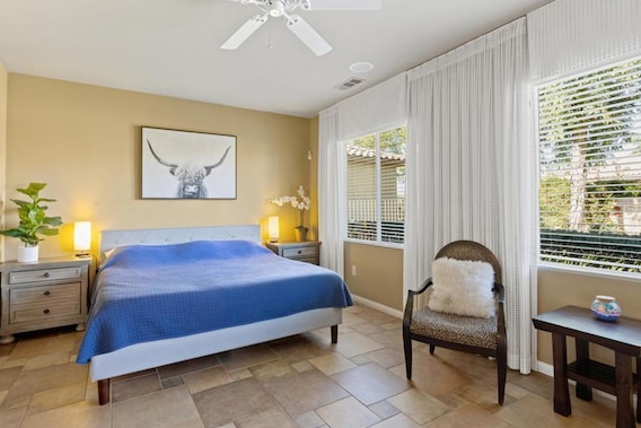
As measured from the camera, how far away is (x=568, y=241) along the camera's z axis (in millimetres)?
2552

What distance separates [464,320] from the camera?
255cm

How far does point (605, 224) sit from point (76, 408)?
3.65 metres

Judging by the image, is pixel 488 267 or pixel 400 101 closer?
pixel 488 267

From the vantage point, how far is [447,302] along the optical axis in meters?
2.76

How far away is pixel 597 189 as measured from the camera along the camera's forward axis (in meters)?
2.40

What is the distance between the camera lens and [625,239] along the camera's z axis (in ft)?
7.43

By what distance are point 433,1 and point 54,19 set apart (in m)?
2.82

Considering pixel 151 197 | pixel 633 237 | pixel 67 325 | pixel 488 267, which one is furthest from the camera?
pixel 151 197

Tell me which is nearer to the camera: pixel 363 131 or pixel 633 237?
pixel 633 237

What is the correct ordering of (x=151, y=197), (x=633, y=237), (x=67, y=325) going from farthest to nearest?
(x=151, y=197) → (x=67, y=325) → (x=633, y=237)

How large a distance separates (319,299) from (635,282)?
2177 mm

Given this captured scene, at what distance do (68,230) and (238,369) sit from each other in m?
2.68

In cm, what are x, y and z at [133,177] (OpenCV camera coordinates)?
(-229, -44, 418)

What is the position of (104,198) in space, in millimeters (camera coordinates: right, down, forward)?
(-2546, -185, 4021)

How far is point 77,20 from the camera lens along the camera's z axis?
2.59 metres

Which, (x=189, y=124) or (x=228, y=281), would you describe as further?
(x=189, y=124)

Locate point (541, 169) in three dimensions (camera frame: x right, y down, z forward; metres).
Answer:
(1.69, -0.34, 2.68)

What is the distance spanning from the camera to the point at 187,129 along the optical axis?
448 cm

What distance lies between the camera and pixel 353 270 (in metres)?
4.68

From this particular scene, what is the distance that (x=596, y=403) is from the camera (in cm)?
225

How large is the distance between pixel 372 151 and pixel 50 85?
12.3 feet

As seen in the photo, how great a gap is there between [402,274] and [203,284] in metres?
2.19
